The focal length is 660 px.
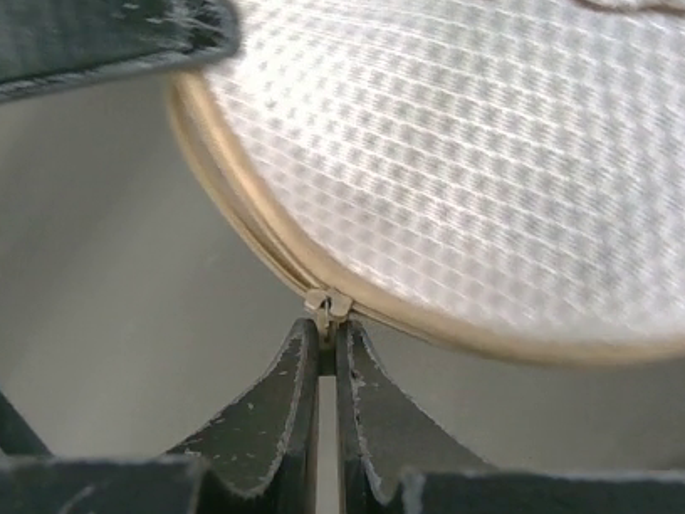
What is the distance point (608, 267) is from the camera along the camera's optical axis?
125 mm

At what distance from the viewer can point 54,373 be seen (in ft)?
1.12

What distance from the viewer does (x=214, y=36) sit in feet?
0.48

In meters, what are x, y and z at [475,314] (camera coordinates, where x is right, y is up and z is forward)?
(0.027, -0.011, 0.131)

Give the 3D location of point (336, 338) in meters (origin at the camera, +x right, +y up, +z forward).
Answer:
(-0.001, -0.016, 0.129)

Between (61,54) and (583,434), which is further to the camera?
(583,434)

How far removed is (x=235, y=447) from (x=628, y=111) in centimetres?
9.5

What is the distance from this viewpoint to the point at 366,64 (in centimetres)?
14.0

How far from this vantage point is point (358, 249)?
0.14 meters

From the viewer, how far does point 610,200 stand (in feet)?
0.41

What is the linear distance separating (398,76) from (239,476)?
9.5cm

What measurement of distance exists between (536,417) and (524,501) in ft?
0.76

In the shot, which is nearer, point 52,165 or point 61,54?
point 61,54

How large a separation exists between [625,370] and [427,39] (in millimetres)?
161

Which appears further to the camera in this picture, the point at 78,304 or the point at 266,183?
the point at 78,304

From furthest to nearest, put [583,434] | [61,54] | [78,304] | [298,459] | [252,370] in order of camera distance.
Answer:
[78,304] > [252,370] > [583,434] > [61,54] > [298,459]

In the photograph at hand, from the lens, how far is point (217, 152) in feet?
0.47

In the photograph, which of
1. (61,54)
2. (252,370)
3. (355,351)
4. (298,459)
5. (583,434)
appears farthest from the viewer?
(252,370)

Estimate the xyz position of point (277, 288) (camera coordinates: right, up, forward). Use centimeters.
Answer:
(-2.9, -1.4, 29.6)

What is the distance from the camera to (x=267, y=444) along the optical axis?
0.266 ft

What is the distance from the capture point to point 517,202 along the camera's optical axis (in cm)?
13.1

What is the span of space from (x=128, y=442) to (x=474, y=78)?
0.856 ft

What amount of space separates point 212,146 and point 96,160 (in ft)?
0.73
